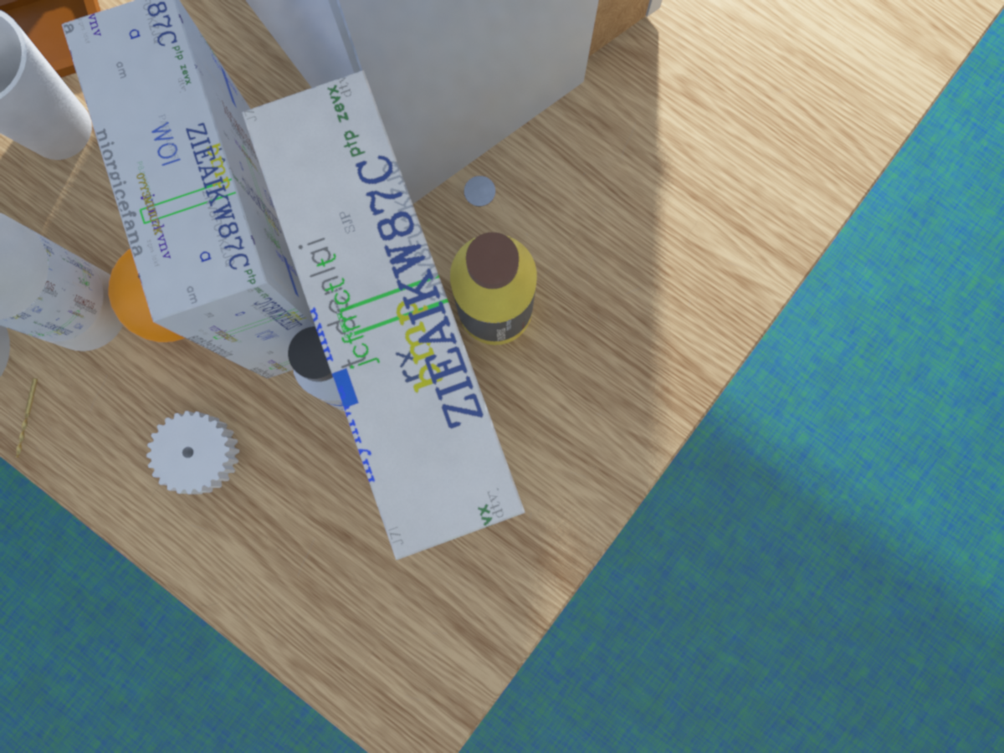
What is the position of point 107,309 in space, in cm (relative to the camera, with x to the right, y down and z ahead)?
(-26.7, -4.6, 63.0)

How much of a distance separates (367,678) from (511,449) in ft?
0.60

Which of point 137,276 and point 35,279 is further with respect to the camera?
point 137,276

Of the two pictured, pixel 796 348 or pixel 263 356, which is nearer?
pixel 263 356

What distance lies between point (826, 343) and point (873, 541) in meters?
0.28

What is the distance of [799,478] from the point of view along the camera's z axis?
1278mm

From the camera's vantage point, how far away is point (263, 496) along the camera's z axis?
644 millimetres

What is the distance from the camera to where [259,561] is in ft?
2.09

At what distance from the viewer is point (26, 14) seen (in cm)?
68.8

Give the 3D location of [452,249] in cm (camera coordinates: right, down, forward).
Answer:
(-3.6, -9.1, 66.6)

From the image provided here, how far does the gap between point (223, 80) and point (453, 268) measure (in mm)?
169

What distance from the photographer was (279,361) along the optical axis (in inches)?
24.17

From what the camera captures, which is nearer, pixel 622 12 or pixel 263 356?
pixel 263 356

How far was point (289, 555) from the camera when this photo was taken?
638 millimetres

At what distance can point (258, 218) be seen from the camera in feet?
1.60

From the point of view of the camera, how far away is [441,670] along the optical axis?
0.63 meters

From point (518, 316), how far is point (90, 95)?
265mm
